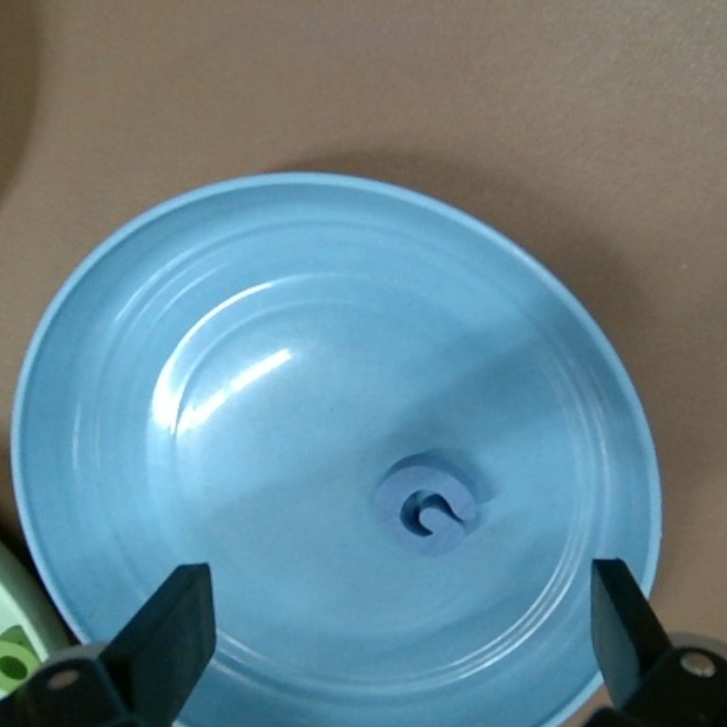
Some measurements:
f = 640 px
Question: Should a person facing the camera turn left to look at the blue plate at 246,352?
Answer: no

Question: Which way must the camera pan, left or right, for the blue plate at 246,352 to leave the frame without ever passing the middle?
Answer: right

